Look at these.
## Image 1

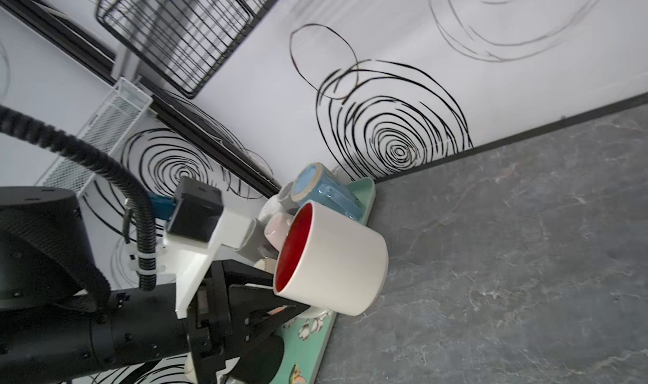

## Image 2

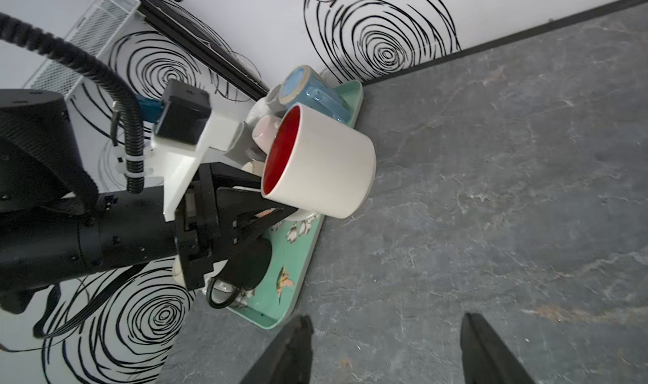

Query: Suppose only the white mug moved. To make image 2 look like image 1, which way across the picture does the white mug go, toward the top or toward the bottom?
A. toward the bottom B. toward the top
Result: A.
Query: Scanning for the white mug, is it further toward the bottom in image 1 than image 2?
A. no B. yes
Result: B.
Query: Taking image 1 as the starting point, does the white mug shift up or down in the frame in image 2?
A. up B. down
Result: A.
